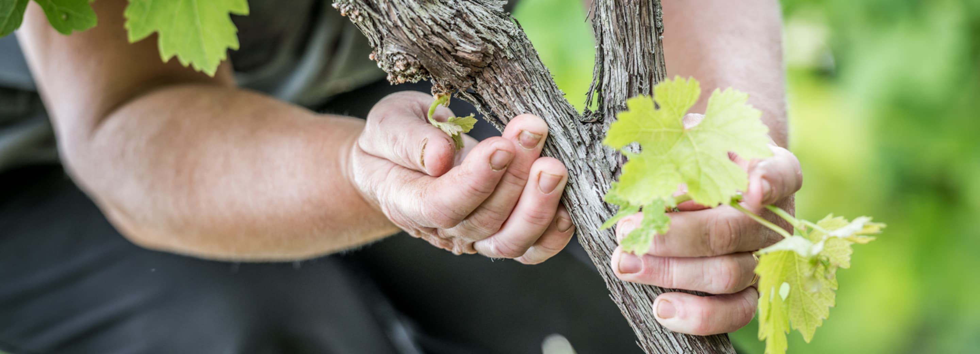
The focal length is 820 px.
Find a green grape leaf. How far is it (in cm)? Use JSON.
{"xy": [686, 144], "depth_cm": 35.0}
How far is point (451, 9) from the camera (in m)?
0.39
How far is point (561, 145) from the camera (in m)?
0.42
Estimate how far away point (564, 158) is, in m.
0.42
